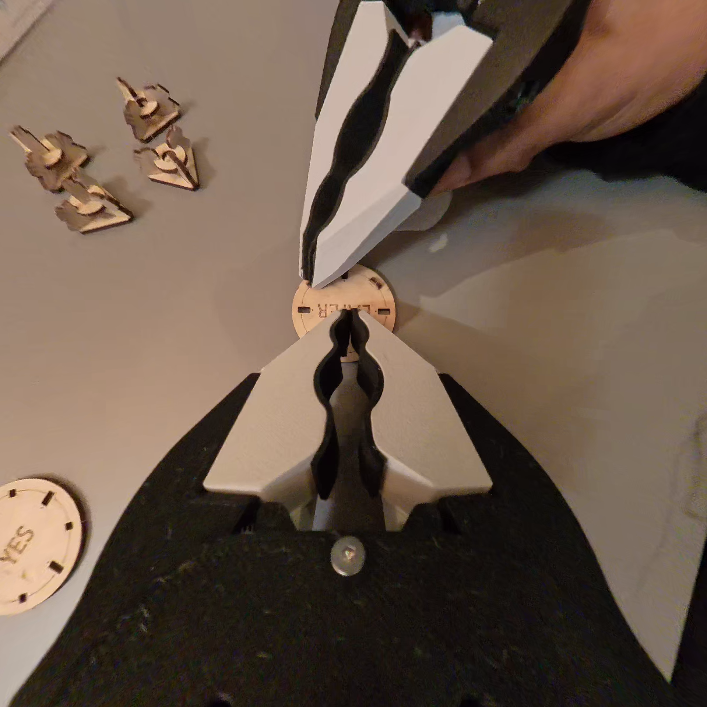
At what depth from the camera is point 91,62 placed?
7.36 inches

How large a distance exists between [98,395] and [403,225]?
0.168 metres

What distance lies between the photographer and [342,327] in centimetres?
12.7

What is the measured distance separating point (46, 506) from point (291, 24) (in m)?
0.309

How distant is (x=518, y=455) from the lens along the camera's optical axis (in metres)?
0.072

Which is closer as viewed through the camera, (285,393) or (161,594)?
(161,594)

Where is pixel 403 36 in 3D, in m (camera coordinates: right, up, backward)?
(0.018, 0.117, -0.109)

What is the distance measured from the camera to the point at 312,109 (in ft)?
0.600

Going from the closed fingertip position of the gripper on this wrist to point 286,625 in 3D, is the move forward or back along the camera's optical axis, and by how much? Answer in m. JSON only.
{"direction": "back", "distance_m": 0.110}

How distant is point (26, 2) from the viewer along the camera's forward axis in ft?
0.610

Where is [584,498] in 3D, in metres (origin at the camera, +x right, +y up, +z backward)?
(0.108, -0.068, -0.138)

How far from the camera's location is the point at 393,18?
104 mm

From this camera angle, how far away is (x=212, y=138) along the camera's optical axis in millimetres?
177

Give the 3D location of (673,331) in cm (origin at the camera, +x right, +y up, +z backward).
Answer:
(16.9, 1.2, -15.6)

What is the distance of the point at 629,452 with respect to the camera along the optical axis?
143mm

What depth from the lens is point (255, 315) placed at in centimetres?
15.5

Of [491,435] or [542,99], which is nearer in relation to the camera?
[491,435]

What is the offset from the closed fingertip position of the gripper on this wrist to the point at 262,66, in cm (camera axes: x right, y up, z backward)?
(-5.8, 16.9, -3.6)

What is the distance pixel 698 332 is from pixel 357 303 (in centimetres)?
18.0

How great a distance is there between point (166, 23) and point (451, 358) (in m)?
0.282

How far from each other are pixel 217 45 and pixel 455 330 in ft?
0.778

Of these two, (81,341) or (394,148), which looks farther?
(81,341)

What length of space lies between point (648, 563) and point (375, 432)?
156 mm

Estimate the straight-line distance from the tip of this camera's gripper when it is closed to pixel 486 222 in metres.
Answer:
0.098

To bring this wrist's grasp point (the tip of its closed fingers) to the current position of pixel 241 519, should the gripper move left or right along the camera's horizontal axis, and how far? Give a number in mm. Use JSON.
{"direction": "left", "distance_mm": 22}

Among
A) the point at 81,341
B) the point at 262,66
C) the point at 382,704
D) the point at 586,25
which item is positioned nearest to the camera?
the point at 382,704

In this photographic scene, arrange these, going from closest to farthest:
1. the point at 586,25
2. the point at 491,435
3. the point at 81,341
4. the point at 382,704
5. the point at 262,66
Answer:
the point at 382,704
the point at 491,435
the point at 586,25
the point at 81,341
the point at 262,66
